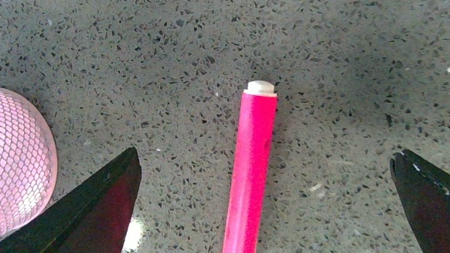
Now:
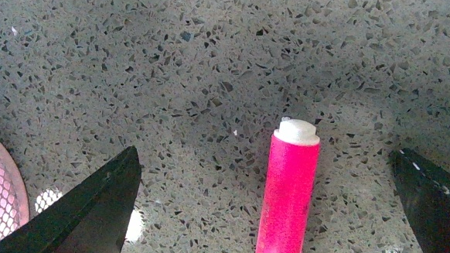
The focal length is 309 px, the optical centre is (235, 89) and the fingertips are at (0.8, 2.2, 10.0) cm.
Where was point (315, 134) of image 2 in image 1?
[274, 90]
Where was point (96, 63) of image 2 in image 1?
[112, 45]
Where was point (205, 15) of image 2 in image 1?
[194, 7]
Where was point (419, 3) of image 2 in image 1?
out of view
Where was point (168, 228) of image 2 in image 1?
[166, 170]
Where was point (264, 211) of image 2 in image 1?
[237, 152]
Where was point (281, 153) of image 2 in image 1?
[248, 104]
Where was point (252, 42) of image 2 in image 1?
[228, 26]
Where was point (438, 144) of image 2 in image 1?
[363, 98]
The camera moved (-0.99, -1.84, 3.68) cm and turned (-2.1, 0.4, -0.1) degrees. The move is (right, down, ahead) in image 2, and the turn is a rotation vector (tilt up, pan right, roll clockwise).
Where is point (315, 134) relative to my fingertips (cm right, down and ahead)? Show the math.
Match in image 1: (274, 90)
Lens distortion: small
Corrected for the turn = (274, 90) rotated by (2.1, -0.4, 0.1) degrees = (272, 79)
Parallax in y = 79 − 134 = -55 px
Pixels from centre = 79 − 89 = -10 px
Depth = (focal length × move down − pixels from centre × move ahead) ÷ parallax = (309 × (-1.84) − (-10) × 3.68) ÷ (-55) = (-568.56 − (-36.8)) ÷ (-55) = -531.76 ÷ (-55) = 9.7 cm
Right of the camera = (x − centre x) × depth ÷ focal length = (315 − 235) × 9.7 ÷ 309 = 2.5 cm
Down from the camera = (y − centre y) × depth ÷ focal length = (134 − 89) × 9.7 ÷ 309 = 1.4 cm
Offset = (right, down, depth) − fingertips = (2.5, 1.4, 9.7) − (0.8, 2.2, 10.0) = (1.7, -0.8, -0.3) cm
Would the fingertips close on that exact spot? yes
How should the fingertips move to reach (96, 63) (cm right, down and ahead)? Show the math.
Match in image 1: (112, 45)
Lens distortion: small
Corrected for the turn = (112, 45) rotated by (2.1, -0.4, 0.1) degrees = (109, 33)
Parallax in y = 33 − 63 = -30 px
Pixels from centre = 33 − 89 = -56 px
Depth = (focal length × move down − pixels from centre × move ahead) ÷ parallax = (309 × (-1.84) − (-56) × 3.68) ÷ (-30) = (-568.56 − (-206.08)) ÷ (-30) = -362.48 ÷ (-30) = 12.1 cm
Right of the camera = (x − centre x) × depth ÷ focal length = (96 − 235) × 12.1 ÷ 309 = -5.4 cm
Down from the camera = (y − centre y) × depth ÷ focal length = (63 − 89) × 12.1 ÷ 309 = -1.0 cm
Offset = (right, down, depth) − fingertips = (-5.4, -1.0, 12.1) − (0.8, 2.2, 10.0) = (-6.2, -3.2, 2.1) cm
Would the fingertips close on that exact spot? no
